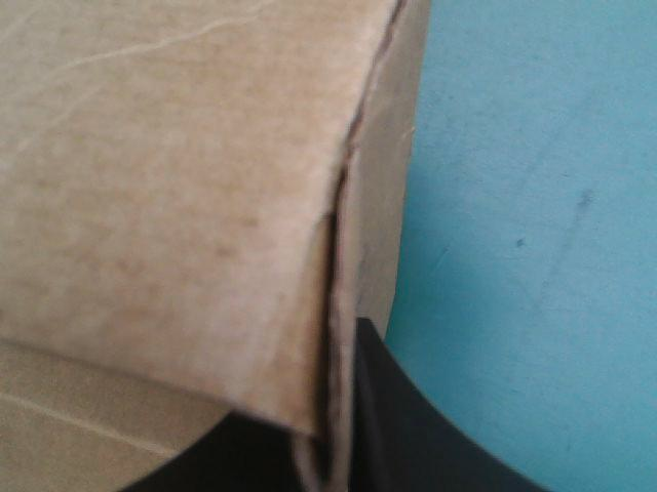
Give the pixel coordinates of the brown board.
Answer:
[175, 185]

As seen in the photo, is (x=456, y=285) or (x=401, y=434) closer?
(x=401, y=434)

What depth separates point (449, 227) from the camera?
0.882ft

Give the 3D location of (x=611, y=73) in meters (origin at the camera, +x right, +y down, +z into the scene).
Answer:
(0.142, -0.075, 0.256)

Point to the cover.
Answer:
[185, 205]

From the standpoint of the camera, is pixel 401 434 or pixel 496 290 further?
pixel 496 290

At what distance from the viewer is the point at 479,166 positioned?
26.7cm

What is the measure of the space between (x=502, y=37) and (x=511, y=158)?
6.4 centimetres

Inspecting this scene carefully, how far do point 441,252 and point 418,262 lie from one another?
0.044 feet

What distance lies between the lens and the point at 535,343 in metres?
0.258

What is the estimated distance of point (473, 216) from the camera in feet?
0.873

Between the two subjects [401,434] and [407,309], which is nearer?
[401,434]

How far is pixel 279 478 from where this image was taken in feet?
0.199

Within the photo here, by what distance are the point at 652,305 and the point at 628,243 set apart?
32 millimetres

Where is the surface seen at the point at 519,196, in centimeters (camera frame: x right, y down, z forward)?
(9.9, -1.3, 26.2)

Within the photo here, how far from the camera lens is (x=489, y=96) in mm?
267

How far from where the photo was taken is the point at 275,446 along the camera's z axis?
0.227 ft

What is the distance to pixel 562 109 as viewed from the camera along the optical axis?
260mm

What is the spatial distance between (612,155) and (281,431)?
242 mm
